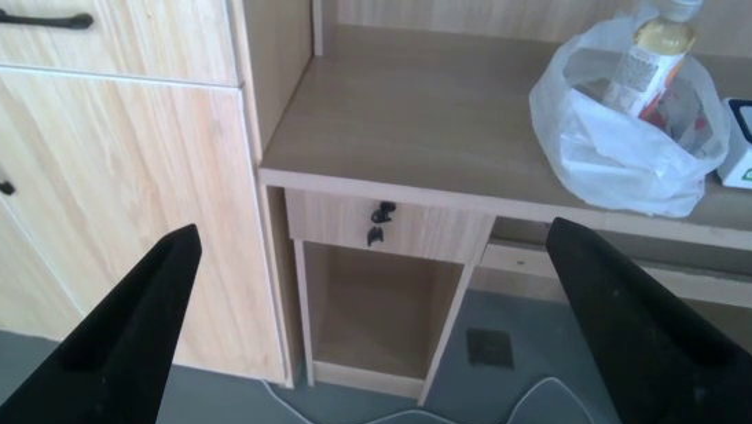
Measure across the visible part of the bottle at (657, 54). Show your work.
Real size ≈ 6.4 cm
Edge pixels: (634, 43), (680, 66)
Apparent size = √((680 − 634)² + (66 − 43)²) = 51 px
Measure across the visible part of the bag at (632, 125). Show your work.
Real size ≈ 25.1 cm
Edge pixels: (559, 48), (700, 196)
Apparent size = √((700 − 559)² + (196 − 48)²) = 204 px
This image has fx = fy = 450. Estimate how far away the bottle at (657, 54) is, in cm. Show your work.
Distance from the camera = focal length × real size ÷ apparent size = 450 × 6.4 ÷ 51 = 56.5 cm
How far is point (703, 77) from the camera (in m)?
0.583
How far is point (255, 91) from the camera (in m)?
0.522
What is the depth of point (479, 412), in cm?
105.0
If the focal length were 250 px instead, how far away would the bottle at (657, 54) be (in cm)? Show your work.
Distance from the camera = focal length × real size ÷ apparent size = 250 × 6.4 ÷ 51 = 31.4 cm
